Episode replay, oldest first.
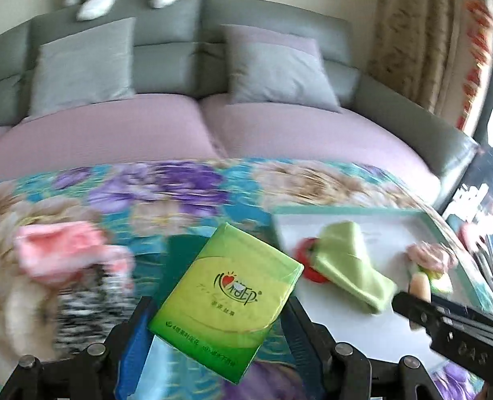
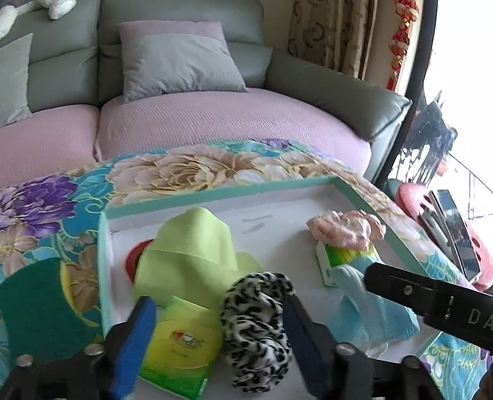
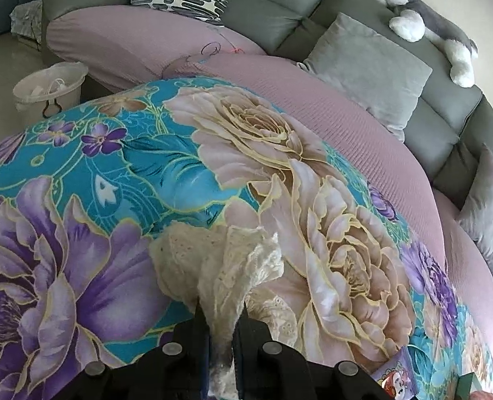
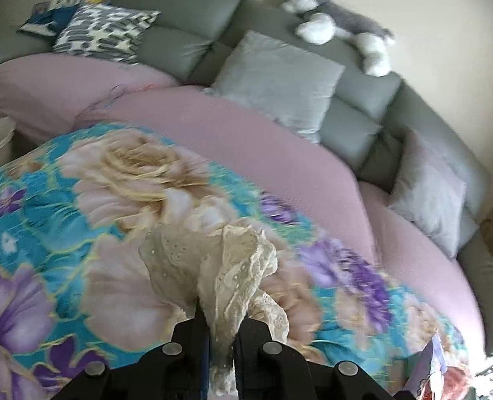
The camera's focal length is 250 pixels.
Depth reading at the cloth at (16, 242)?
It's roughly 15.6 cm from the lens.

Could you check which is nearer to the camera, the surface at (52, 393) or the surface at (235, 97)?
The surface at (52, 393).

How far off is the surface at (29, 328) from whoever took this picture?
It's 11.7 cm away.

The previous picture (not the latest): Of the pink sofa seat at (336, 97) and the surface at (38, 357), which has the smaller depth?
Should be the surface at (38, 357).

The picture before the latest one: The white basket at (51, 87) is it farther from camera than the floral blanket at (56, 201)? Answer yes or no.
yes

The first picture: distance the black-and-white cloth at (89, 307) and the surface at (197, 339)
Roughly 10.9 cm.

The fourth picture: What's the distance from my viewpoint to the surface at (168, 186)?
Estimated at 31.1 cm.

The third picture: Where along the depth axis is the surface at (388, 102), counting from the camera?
It's 64.9 cm away.

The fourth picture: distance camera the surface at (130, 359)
Maybe 14.5 cm.

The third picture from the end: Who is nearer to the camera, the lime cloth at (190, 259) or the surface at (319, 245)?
the lime cloth at (190, 259)

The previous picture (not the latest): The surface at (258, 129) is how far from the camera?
I'd estimate 30.1 cm.

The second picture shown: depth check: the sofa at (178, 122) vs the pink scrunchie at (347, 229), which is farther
It's the sofa.

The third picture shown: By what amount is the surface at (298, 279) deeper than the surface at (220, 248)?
Around 8.3 cm, I think.

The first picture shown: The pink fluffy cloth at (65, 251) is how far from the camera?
Looks like 14.7 cm.

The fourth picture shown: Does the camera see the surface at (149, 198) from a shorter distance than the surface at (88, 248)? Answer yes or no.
no

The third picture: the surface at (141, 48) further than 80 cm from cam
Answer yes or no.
no

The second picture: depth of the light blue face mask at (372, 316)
It's about 14.5 cm away.

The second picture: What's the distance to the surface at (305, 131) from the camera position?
Close to 60.5 cm.

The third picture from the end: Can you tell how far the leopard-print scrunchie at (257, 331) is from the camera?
The leopard-print scrunchie at (257, 331) sits about 11.5 cm away.

